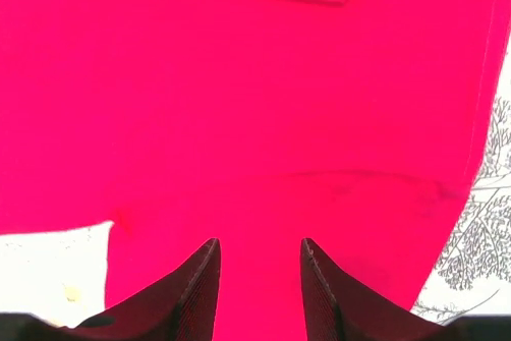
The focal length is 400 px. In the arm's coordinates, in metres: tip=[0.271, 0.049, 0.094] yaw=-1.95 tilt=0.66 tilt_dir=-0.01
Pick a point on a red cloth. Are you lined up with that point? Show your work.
Red cloth: at (259, 99)
Spot straight below the gripper: (300, 193)
Gap right in the picture ~ -0.024 m
Gap up in the picture ~ 0.051 m
Picture right, in the arm's axes = (cos(yaw), sin(yaw)) = (cos(-1.95), sin(-1.95)) = (-0.370, -0.929)
Picture up, in the arm's axes = (-sin(yaw), cos(yaw)) = (0.929, -0.370)
Move = gap right * picture right + gap up * picture up = -0.024 * (-0.370, -0.929) + 0.051 * (0.929, -0.370) = (0.056, 0.003) m
New position = tip + move = (0.271, 0.049) + (0.056, 0.003) = (0.327, 0.052) m
Length of the move = sqrt(0.056**2 + 0.003**2) = 0.056 m
Lined up (within 0.02 m)? 0.056 >= 0.02, so no
